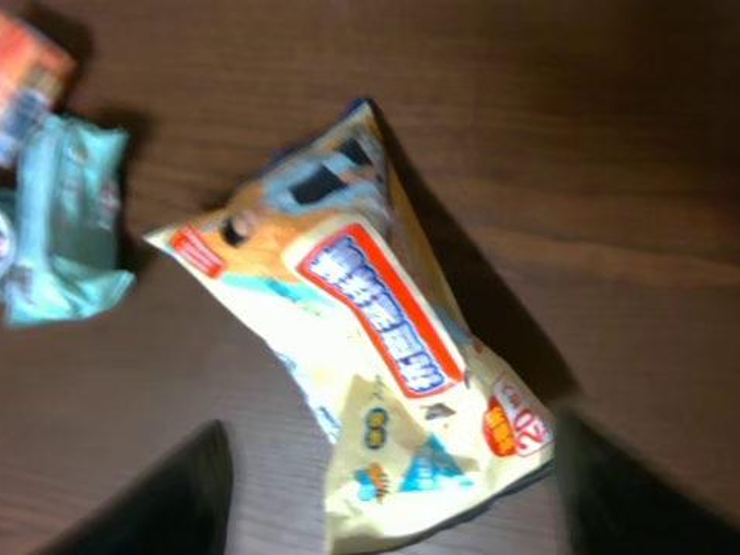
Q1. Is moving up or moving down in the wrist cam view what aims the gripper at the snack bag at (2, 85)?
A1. up

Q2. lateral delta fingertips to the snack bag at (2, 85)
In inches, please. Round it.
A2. left: 8 inches

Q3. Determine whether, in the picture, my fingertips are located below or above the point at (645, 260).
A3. below

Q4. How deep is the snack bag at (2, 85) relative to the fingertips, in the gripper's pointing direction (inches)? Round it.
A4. 8 inches

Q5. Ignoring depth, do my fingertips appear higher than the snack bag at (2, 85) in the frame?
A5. no

